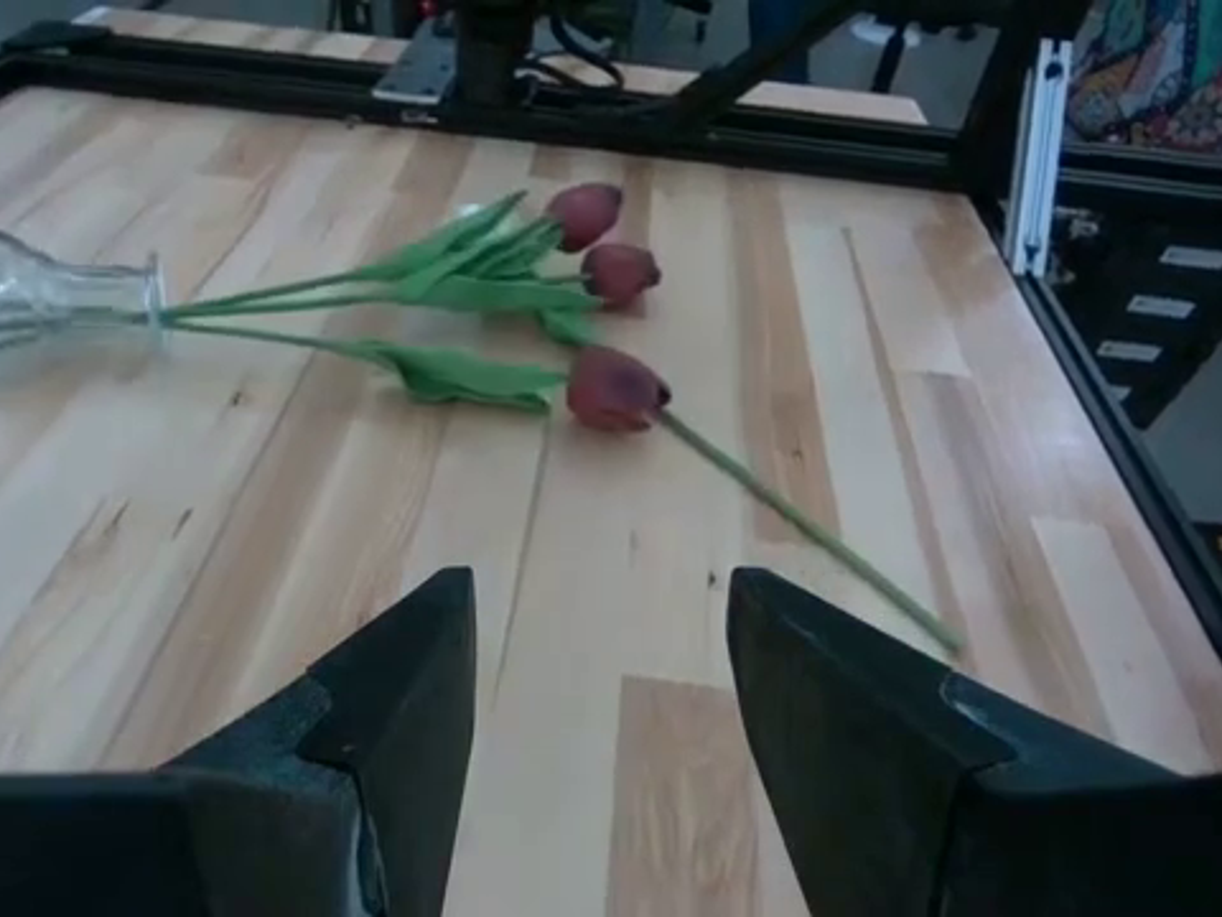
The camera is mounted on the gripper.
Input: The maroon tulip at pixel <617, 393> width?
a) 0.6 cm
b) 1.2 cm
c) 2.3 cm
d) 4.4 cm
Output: d)
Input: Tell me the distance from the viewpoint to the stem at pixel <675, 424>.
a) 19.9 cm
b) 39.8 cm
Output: b)
